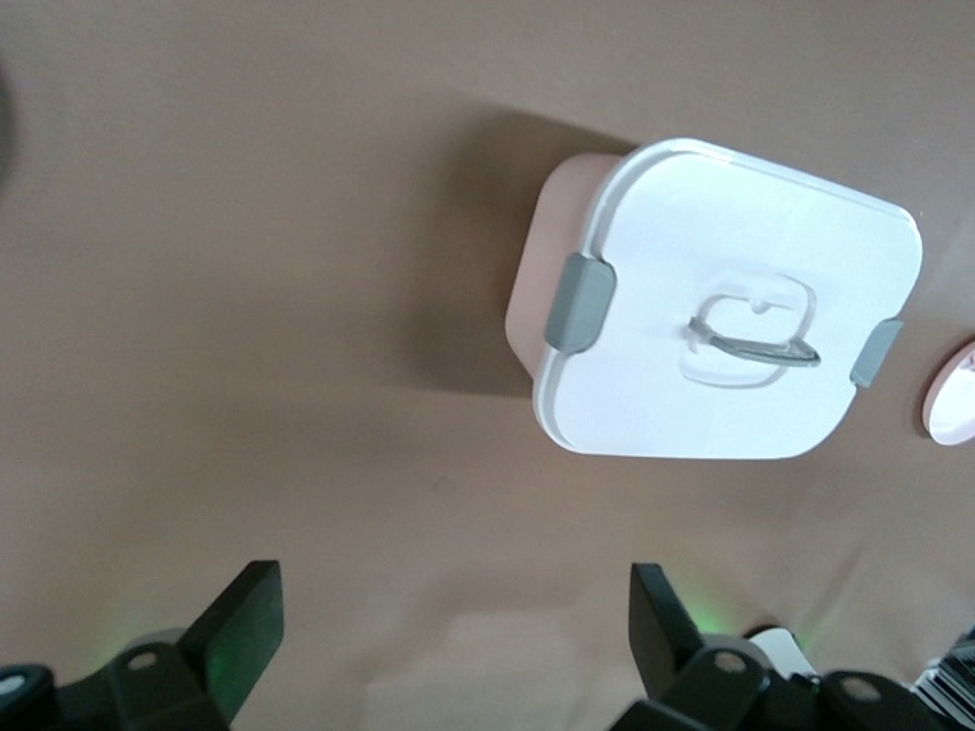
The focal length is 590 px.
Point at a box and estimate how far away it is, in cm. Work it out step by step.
Position in the image: (732, 320)
Endpoints: (661, 457), (761, 158)
Apparent span = √((761 − 661)² + (457 − 158)²) = 315 px
Actual span ≈ 23.6 cm
Depth = focal length × actual span / apparent span = 590 × 23.6 / 315 = 44.2 cm
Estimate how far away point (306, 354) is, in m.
0.50
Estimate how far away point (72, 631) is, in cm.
54.4
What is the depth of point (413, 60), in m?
0.43
